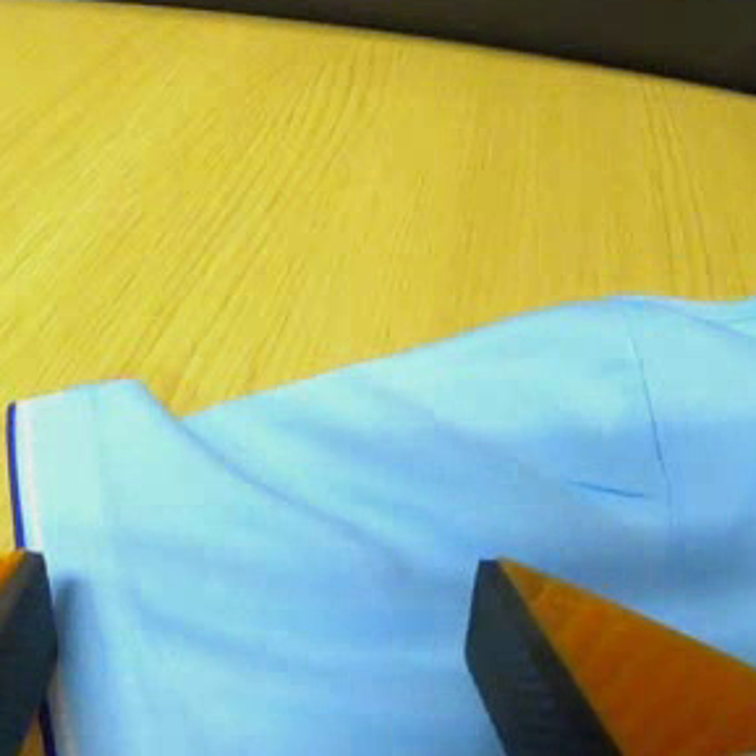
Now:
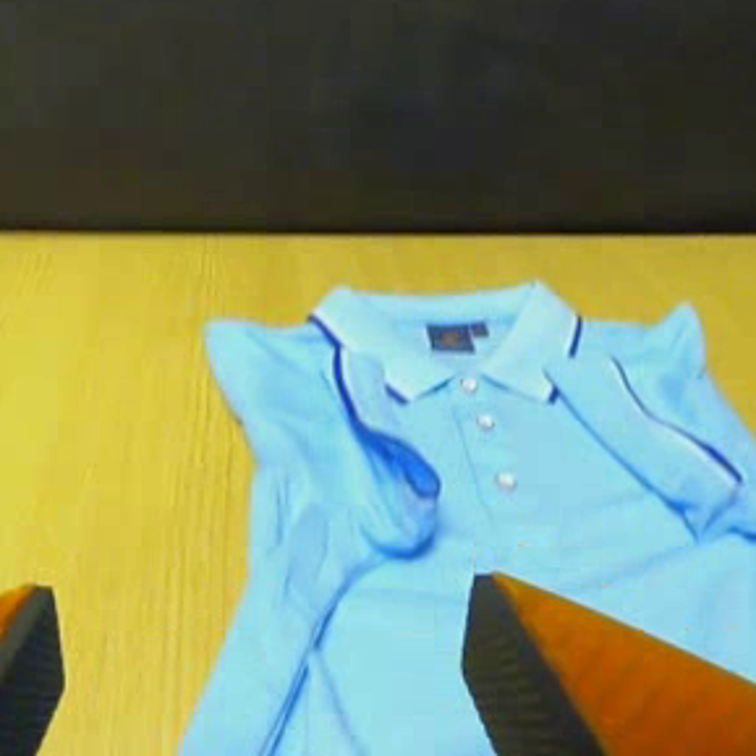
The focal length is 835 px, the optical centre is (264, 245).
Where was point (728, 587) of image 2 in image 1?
out of view
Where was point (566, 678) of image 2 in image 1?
on the gripper
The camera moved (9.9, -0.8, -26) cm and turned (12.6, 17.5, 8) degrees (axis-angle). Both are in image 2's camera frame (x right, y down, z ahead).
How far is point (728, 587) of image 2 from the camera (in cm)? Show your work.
In image 1: out of view, so can't triangulate
Depth ≈ 28.2 cm
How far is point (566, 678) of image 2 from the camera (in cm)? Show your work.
In image 1: it moves with the camera, so can't triangulate
Depth ≈ 9.9 cm
